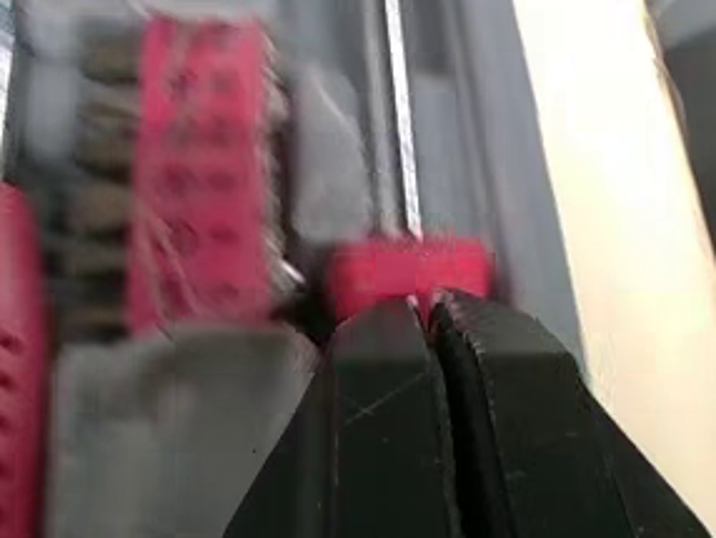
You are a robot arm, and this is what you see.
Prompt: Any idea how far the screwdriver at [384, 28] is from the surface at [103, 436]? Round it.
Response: around 8 cm

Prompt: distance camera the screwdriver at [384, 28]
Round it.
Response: around 15 cm

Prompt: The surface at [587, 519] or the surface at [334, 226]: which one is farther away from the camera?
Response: the surface at [334, 226]

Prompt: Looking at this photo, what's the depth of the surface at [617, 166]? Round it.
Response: around 16 cm

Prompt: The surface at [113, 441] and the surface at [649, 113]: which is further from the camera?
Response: the surface at [649, 113]

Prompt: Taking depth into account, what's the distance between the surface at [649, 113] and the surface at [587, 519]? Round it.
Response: around 12 cm

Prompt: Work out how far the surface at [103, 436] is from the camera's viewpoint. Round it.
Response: around 11 cm

